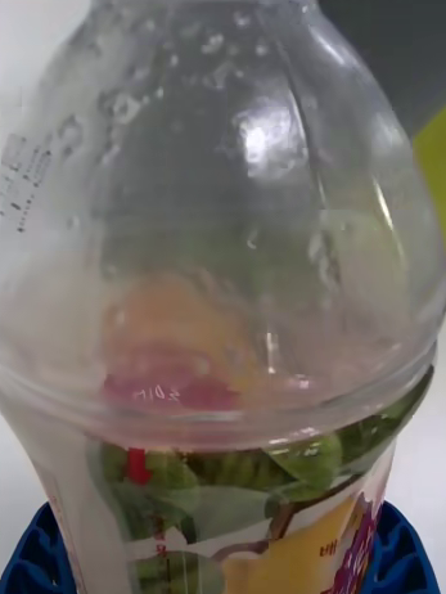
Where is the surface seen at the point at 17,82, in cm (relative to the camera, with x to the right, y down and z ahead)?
(-14.5, -15.0, 36.7)

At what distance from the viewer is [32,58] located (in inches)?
15.38

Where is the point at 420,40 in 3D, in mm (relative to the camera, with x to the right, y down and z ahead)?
(124, -160, 326)

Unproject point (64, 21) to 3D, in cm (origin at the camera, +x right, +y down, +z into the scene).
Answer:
(-13.2, -22.9, 43.6)

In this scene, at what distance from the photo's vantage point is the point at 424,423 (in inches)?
13.51

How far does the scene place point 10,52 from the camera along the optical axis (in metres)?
0.383

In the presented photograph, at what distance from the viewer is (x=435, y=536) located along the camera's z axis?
28.9 centimetres

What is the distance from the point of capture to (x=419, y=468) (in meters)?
0.316

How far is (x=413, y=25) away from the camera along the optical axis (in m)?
0.324

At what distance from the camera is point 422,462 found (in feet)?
1.052

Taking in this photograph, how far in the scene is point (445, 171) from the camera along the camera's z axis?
1.337 ft

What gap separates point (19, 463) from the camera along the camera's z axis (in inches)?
8.67
